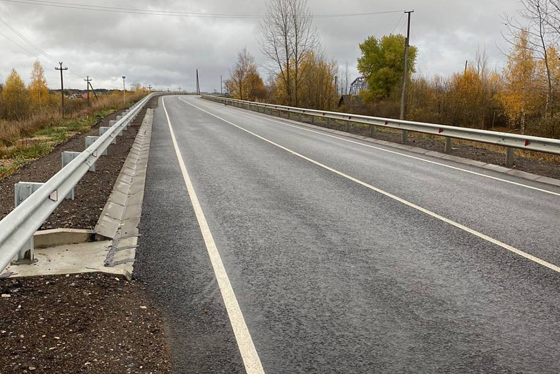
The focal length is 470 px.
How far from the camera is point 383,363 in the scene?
316 centimetres

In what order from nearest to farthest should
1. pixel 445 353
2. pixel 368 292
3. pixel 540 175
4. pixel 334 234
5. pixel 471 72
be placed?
pixel 445 353 < pixel 368 292 < pixel 334 234 < pixel 540 175 < pixel 471 72

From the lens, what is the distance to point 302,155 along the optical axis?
13.1 metres

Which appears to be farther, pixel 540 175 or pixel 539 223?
pixel 540 175

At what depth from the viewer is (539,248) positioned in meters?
5.46

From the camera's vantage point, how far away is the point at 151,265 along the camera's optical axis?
4.92 metres

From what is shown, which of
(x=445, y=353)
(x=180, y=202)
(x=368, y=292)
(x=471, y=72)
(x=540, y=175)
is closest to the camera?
(x=445, y=353)

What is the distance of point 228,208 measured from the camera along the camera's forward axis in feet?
23.6

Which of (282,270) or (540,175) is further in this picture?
(540,175)

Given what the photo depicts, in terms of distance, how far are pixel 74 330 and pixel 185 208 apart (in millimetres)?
3872

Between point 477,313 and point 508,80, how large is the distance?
52075 mm

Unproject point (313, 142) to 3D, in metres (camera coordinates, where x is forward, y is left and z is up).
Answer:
(16.49, -1.15, 1.55)

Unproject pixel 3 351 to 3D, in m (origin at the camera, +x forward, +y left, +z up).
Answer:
(3.09, 1.78, -1.06)

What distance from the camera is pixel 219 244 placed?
5558mm

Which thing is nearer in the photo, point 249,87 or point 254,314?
point 254,314

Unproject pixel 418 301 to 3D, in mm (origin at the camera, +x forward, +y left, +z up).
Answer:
(4085, -1189, -975)

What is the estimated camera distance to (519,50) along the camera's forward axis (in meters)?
42.5

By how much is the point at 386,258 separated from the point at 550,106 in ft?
58.6

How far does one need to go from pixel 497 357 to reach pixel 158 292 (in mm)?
2765

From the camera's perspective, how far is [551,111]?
20390mm

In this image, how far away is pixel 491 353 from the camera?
129 inches

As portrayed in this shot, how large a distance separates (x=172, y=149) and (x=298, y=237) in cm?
949

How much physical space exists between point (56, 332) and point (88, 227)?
2600 millimetres
